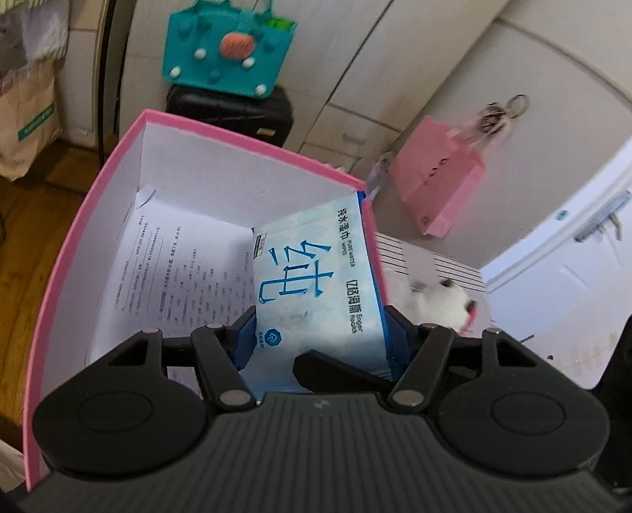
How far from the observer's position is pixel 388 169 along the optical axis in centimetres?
107.9

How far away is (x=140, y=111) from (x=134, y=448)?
108.2 centimetres

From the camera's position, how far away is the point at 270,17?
0.61 meters

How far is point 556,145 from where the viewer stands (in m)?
0.52

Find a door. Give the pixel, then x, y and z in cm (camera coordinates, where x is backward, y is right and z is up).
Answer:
(559,289), at (-81.2, 88.7, -16.8)

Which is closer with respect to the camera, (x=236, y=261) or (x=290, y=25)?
(x=236, y=261)

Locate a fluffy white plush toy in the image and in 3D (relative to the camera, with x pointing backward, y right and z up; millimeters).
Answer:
[442, 300], at (-318, 143, -65)

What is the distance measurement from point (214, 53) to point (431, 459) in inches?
29.88

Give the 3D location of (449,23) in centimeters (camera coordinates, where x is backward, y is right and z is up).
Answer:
(-69.3, 42.7, 72.8)

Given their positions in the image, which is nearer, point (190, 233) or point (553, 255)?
point (190, 233)

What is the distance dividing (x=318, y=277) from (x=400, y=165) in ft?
2.91

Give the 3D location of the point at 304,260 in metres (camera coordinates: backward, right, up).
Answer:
(-0.159, -0.008, -0.009)

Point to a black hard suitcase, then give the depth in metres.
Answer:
(233, 109), 0.671 metres

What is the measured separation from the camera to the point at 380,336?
0.13m

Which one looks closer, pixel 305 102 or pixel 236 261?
pixel 236 261

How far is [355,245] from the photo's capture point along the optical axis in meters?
0.15

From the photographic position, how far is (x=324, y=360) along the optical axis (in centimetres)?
12.7

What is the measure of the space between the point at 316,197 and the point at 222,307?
5.25 inches

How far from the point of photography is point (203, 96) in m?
0.63

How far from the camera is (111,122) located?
2.990ft
